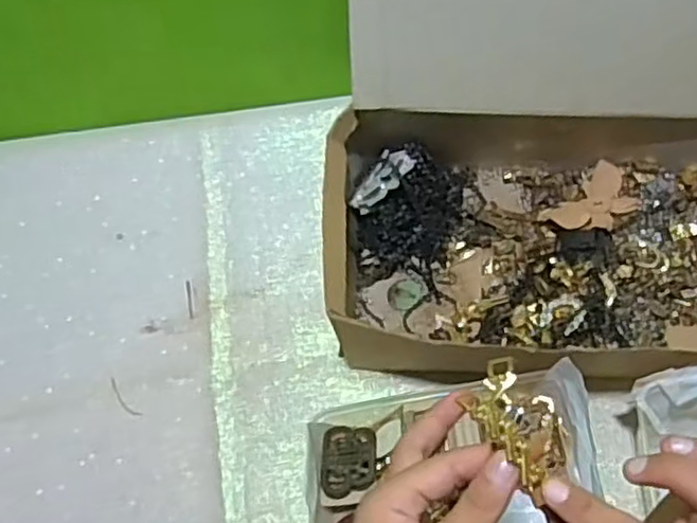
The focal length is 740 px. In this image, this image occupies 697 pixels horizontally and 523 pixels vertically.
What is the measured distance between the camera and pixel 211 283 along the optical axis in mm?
675

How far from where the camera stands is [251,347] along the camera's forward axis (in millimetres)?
640

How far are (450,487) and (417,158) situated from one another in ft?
1.180

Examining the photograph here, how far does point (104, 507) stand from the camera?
0.590 meters

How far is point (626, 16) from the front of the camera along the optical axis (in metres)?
0.551

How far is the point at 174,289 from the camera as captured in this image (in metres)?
0.675

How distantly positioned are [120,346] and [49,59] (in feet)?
0.823

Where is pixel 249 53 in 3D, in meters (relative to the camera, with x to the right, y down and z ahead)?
(-0.079, -0.179, 0.675)

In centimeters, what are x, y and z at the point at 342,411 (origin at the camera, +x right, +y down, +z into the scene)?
(-0.1, 11.3, 55.8)

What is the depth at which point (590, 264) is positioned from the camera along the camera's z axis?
0.578m

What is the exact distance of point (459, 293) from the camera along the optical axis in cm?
61.6

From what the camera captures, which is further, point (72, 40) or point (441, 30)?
point (72, 40)

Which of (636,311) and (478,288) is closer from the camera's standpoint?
(636,311)

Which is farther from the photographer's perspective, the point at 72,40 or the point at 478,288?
the point at 72,40

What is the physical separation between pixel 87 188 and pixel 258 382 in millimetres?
256

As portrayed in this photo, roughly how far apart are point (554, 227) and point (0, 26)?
1.560 ft

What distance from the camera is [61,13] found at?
654 millimetres

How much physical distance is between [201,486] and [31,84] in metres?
0.381

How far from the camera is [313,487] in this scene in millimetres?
504

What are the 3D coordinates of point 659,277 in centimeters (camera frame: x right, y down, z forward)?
(25.1, 1.3, 55.8)

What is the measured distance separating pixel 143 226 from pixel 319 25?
23.9 centimetres
